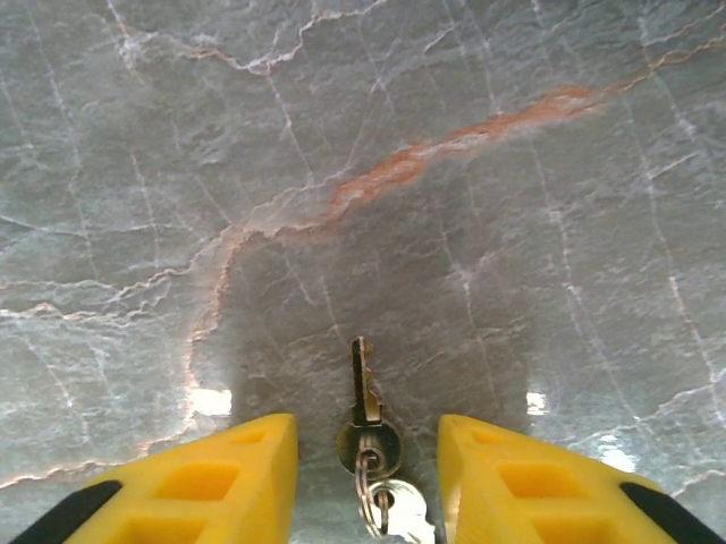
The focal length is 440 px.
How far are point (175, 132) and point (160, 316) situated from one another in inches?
1.49

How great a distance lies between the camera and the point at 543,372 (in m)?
0.090

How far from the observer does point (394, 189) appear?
86mm

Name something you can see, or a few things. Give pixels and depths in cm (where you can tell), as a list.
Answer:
- key [361,375]: 9.2 cm
- ring [369,482]

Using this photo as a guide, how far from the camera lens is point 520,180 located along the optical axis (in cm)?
8.5

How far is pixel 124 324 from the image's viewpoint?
9.3 cm

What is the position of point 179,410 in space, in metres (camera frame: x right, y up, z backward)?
(-0.040, -0.031, -0.095)

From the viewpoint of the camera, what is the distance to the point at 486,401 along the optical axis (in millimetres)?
92

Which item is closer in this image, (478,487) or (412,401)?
(478,487)

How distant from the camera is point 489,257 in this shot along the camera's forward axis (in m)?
0.087

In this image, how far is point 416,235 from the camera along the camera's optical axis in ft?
0.287

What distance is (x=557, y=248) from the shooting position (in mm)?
87

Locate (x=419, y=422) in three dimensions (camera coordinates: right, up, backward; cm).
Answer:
(1.1, -3.2, -9.3)

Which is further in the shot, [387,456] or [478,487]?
[387,456]

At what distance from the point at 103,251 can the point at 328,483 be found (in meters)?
0.068

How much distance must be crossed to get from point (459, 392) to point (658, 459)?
1.73 inches
